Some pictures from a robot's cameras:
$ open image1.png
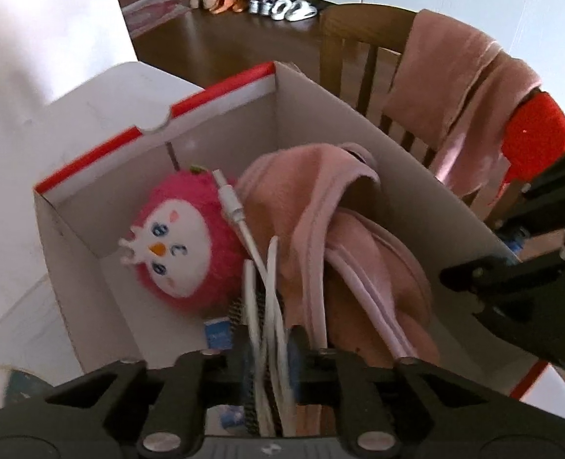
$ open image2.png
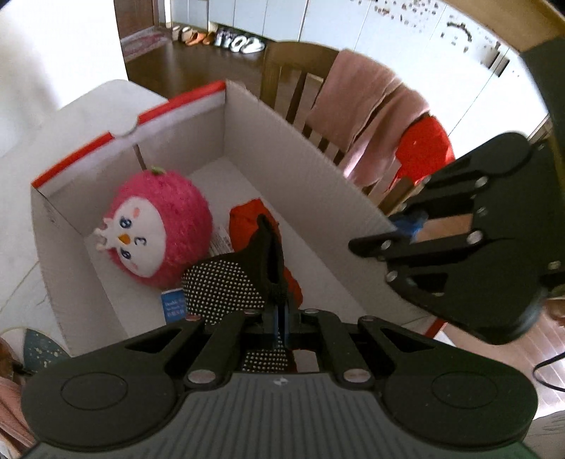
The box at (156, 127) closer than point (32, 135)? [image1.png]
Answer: Yes
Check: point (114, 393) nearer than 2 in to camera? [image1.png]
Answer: No
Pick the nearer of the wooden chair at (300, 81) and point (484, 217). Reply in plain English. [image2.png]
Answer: The nearer one is point (484, 217).
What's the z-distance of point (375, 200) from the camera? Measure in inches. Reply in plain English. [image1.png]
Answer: Roughly 9.0 in.
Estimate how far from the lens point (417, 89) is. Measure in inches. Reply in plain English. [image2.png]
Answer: I'd say 52.2 in.
